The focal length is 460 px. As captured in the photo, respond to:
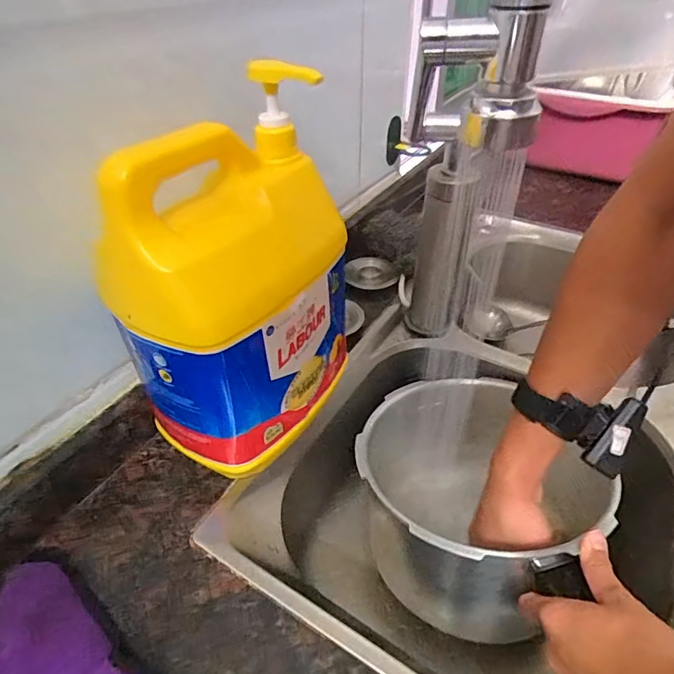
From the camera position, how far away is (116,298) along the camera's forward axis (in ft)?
1.041

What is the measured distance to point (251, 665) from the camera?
1.081 ft

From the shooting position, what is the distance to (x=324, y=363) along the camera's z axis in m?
0.440

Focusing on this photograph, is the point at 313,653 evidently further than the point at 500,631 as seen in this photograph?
No

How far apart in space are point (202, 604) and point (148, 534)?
82 mm

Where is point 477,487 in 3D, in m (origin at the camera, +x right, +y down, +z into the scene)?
(0.191, 0.205, 0.629)

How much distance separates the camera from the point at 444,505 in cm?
62.9

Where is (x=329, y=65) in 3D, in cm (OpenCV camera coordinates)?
(-1.1, -38.5, 65.6)

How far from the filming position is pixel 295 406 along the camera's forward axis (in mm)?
419

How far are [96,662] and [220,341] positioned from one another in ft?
0.783

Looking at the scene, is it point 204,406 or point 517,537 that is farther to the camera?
point 517,537

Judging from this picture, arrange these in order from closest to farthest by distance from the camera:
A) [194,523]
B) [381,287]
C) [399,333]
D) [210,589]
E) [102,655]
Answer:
[102,655], [210,589], [194,523], [399,333], [381,287]

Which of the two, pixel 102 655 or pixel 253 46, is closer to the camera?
pixel 102 655

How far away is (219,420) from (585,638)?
0.302 meters

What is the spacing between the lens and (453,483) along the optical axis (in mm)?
631

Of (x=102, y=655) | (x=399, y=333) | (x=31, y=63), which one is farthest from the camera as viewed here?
(x=399, y=333)

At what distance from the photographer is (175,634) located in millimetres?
345

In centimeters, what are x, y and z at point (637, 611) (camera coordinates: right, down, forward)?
(20.8, 19.0, 32.0)

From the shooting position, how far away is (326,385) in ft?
1.503

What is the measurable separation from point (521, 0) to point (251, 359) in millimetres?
279

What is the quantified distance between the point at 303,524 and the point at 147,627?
26.5 centimetres

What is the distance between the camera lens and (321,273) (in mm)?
379

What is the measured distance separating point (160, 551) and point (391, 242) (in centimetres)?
52.5
